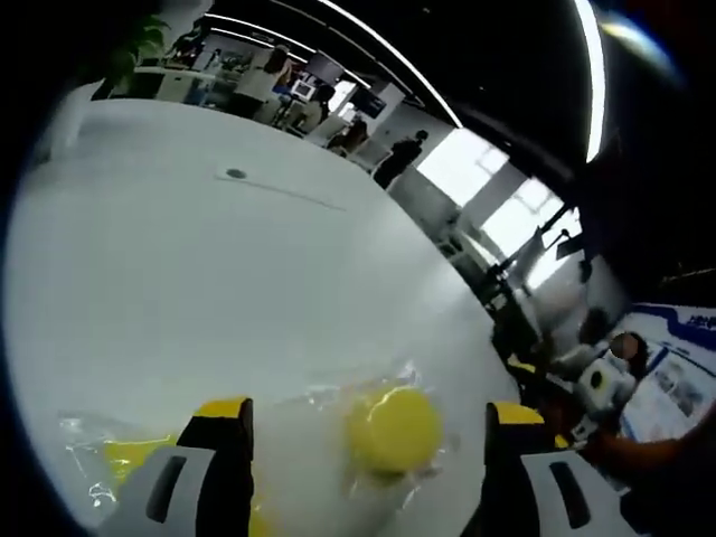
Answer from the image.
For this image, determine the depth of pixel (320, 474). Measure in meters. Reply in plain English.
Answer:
0.131 m or so.
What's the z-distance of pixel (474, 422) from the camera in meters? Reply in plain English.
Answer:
Around 0.280 m.
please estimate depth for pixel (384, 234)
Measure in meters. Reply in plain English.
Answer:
Approximately 0.552 m.
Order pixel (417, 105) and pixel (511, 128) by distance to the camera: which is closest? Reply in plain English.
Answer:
Pixel (511, 128), I think.
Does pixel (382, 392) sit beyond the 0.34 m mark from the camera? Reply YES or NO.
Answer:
NO.
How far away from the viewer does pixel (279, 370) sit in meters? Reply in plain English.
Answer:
0.173 m from the camera.
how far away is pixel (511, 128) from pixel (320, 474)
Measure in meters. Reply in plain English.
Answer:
Straight line: 4.722 m.
